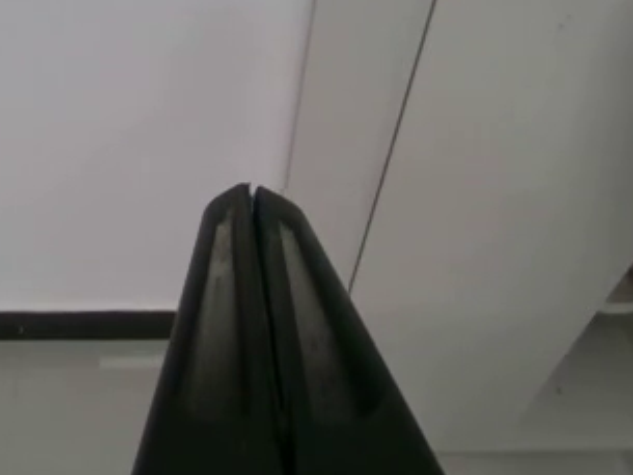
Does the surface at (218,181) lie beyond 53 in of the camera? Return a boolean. False
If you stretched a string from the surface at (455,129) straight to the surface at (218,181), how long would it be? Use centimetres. 40.4 cm.
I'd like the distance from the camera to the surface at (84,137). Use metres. 0.729 m.
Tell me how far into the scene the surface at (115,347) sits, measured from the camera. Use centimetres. 98.0 cm.
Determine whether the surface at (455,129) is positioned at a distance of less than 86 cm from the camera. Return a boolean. True
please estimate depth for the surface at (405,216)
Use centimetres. 50.0 cm.
